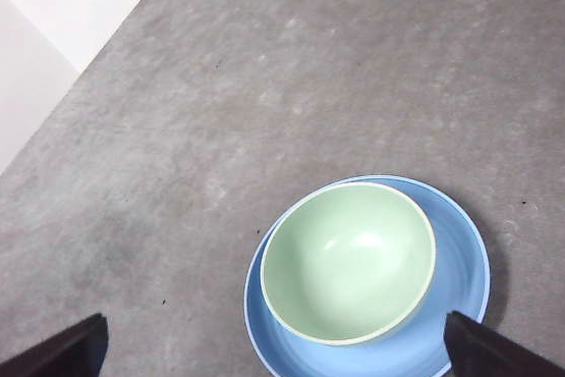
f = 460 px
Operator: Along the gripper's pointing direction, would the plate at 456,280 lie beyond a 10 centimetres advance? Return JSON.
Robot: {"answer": true}
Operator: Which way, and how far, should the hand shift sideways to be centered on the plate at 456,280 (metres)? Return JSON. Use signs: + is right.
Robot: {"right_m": 0.139}
